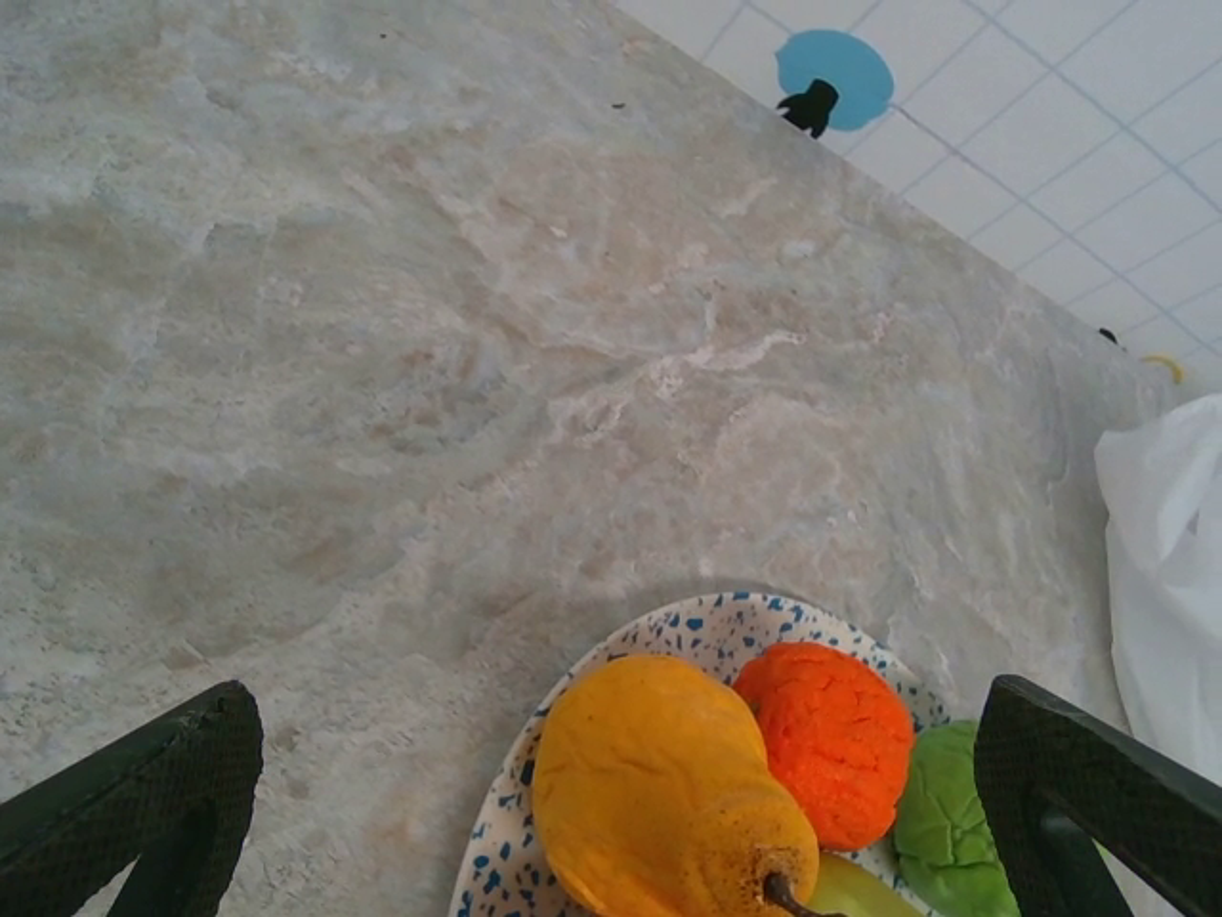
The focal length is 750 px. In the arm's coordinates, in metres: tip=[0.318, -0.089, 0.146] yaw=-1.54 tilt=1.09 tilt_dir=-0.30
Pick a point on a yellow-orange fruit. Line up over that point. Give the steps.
Yellow-orange fruit: at (650, 784)
Going straight down, the gripper lands at: (343, 805)
Gap right in the image ≈ 0.056 m
Gap up in the image ≈ 0.002 m
Image right, in the arm's axes = (cos(yaw), sin(yaw)) = (cos(-1.54), sin(-1.54)) = (0.031, -1.000)
Image up, in the arm's axes = (-sin(yaw), cos(yaw)) = (1.000, 0.031)
Move = gap right × image right + gap up × image up = 0.056 × (0.031, -1.000) + 0.002 × (1.000, 0.031) = (0.004, -0.056) m
Goal = tip + move = (0.318, -0.089) + (0.004, -0.056) = (0.322, -0.145) m
Distance to move = √(0.004² + (-0.056)²) = 0.056 m
Lined up already (within 0.02 m)? 0.056 ≥ 0.02, so no
